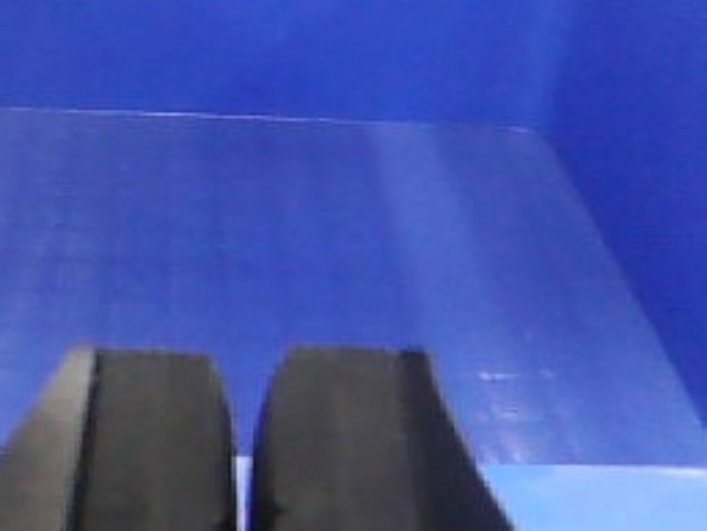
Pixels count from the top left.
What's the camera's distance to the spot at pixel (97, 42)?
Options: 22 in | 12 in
22 in
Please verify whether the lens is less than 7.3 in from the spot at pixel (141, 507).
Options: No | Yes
Yes
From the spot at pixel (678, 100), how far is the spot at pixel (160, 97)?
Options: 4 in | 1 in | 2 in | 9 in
9 in
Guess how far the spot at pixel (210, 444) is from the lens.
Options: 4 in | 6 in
4 in
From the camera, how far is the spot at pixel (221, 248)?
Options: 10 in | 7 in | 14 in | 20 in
20 in
